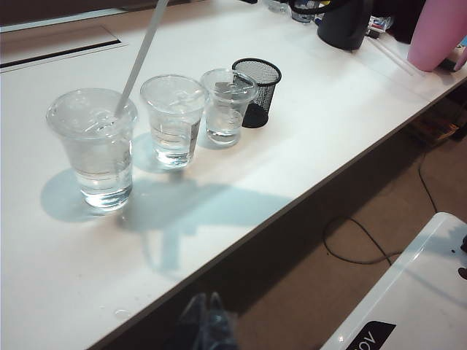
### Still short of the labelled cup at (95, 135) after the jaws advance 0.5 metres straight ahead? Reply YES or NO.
NO

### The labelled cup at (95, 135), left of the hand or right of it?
Left

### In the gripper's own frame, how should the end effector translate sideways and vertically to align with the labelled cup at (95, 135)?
Left: 0.150 metres, then down: 0.057 metres

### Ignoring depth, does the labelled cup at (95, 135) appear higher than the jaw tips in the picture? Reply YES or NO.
YES

